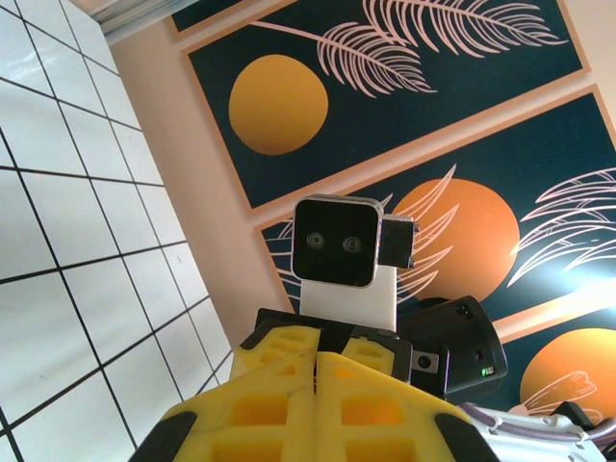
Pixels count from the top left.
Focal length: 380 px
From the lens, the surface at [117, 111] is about 0.586 metres away.
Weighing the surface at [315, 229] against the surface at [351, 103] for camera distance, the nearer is the surface at [315, 229].
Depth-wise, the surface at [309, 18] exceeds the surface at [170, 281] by 0.126 metres.
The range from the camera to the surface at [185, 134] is 0.701 metres.
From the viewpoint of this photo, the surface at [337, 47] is 0.665 metres away.
